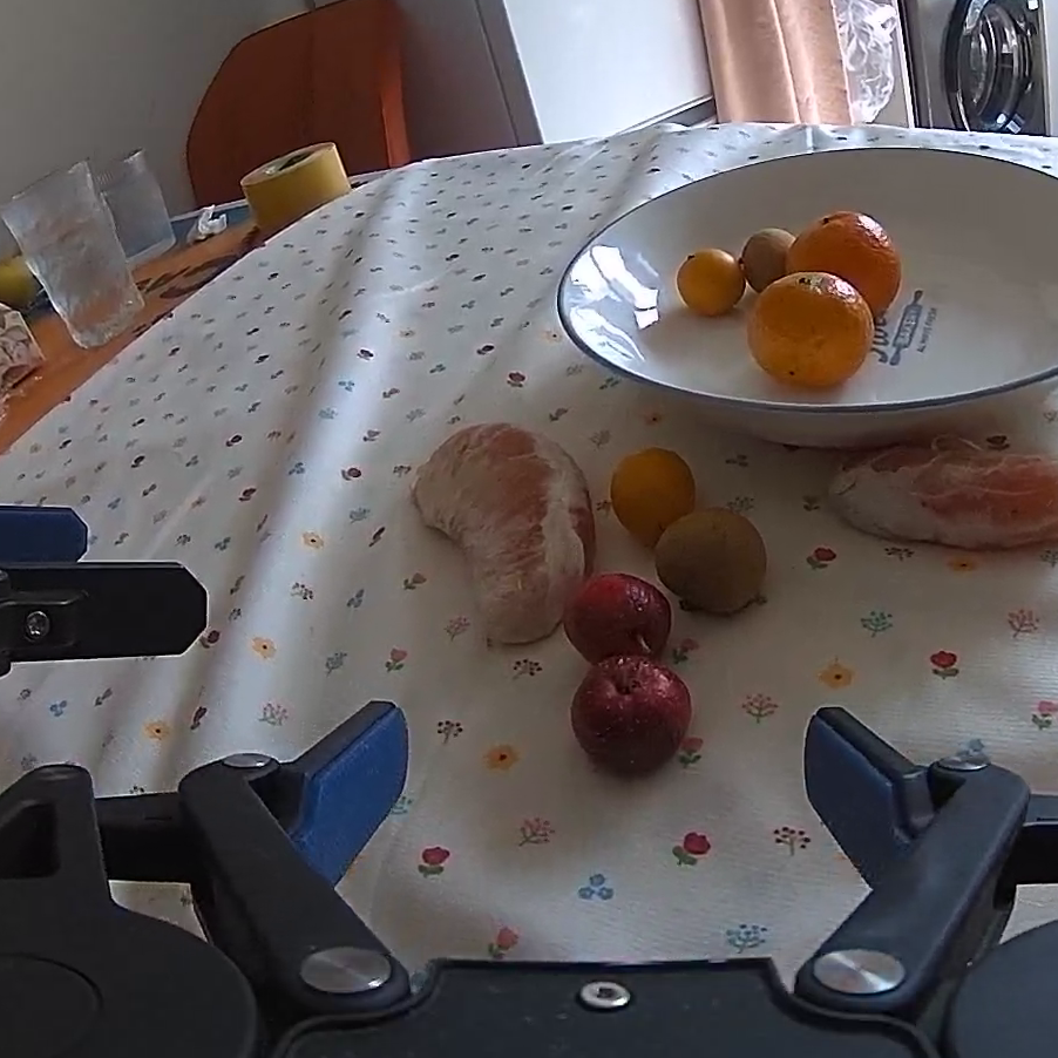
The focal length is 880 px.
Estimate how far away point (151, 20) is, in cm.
111.2
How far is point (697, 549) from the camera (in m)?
0.213
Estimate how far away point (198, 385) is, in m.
0.414
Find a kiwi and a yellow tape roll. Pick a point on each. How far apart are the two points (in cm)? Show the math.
Kiwi: at (711, 556), depth: about 21.2 cm
Yellow tape roll: at (300, 181), depth: about 59.2 cm
Offset in the image plane: about 35.8 cm
Depth offset = 59.2 - 21.2 = 38.0 cm
Straight-line distance = sqrt(offset in the image plane^2 + depth offset^2) = sqrt(35.8^2 + 38.0^2) = 52.2 cm
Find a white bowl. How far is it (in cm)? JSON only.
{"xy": [1024, 276], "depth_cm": 29.1}
